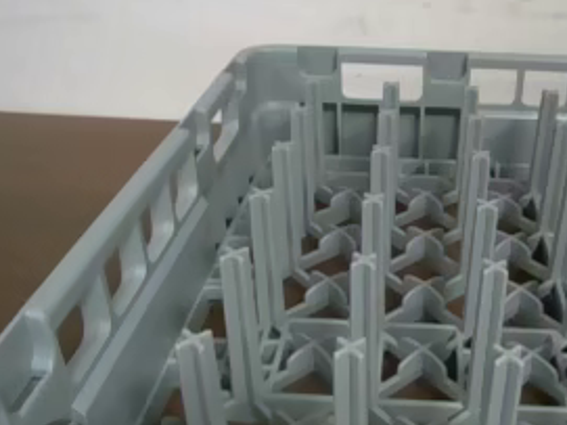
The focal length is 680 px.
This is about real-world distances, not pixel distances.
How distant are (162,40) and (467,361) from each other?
16.81 inches

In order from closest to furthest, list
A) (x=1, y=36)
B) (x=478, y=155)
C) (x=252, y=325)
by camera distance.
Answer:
(x=252, y=325) < (x=478, y=155) < (x=1, y=36)

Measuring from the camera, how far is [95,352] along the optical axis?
0.947ft

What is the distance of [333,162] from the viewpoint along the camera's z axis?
20.48 inches

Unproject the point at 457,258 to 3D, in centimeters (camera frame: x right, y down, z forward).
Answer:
(11.1, 2.9, 42.3)

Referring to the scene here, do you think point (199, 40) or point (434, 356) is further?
point (199, 40)

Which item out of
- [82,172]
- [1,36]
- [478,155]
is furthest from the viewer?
[1,36]

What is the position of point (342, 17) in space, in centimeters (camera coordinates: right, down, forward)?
(5.2, -16.8, 58.7)

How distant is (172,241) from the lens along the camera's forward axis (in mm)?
363

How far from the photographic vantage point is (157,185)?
1.121 feet

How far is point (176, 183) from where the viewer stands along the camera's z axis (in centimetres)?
38.0

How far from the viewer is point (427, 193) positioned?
19.09 inches

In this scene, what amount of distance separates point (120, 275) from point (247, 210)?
0.230 ft

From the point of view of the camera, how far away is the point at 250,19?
1.992ft

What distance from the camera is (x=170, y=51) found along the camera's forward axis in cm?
63.8

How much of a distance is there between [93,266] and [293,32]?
37.8 centimetres

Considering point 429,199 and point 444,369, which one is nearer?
point 444,369

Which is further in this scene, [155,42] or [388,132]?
[155,42]

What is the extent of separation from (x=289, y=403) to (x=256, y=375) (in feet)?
0.066

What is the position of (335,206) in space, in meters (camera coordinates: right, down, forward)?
(0.038, -0.004, 0.472)

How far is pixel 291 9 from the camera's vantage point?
23.36 inches

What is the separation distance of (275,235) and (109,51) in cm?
34.6

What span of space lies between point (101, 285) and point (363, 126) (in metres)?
0.280
